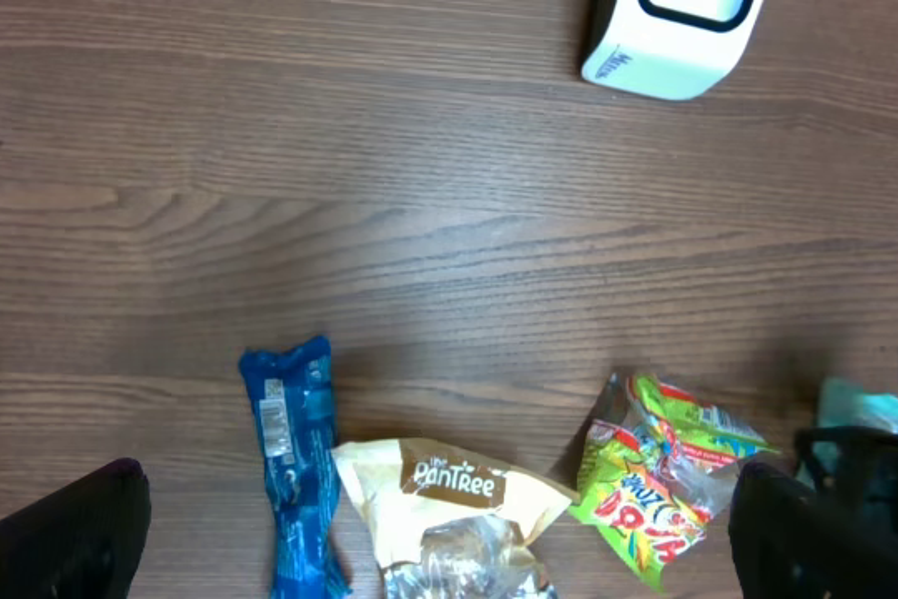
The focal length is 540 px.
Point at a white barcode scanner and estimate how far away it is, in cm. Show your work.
Location: (667, 44)
Edge pixels: (591, 49), (742, 49)
Apparent size = 742 - 591 = 151 px
Real size ~ 9.2 cm
Depth = focal length * real size / apparent size = 540 * 9.2 / 151 = 32.9 cm
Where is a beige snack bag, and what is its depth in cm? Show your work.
Location: (454, 508)
Edge pixels: (363, 518), (556, 518)
Apparent size = 556 - 363 = 193 px
Real size ~ 12.6 cm
Depth = focal length * real size / apparent size = 540 * 12.6 / 193 = 35.3 cm
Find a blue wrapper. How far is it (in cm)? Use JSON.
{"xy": [288, 376], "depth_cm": 34.8}
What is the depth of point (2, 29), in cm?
33.6
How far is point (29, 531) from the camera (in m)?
0.063
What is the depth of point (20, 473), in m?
0.354
